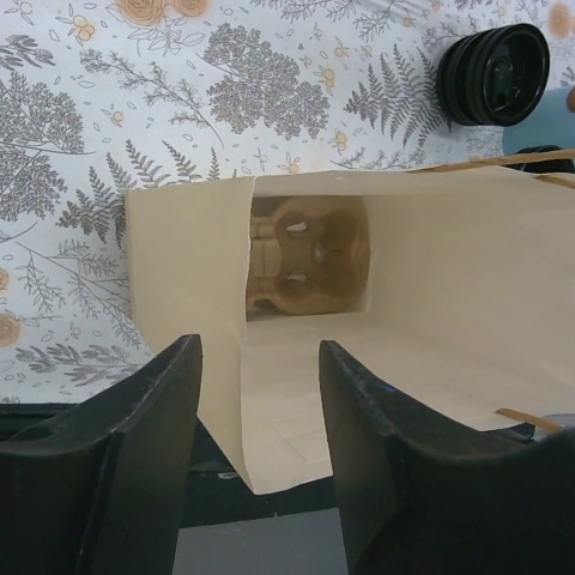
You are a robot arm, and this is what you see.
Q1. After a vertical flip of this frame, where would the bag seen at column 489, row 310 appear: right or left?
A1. right

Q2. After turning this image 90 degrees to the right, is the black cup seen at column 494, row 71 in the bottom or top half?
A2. bottom

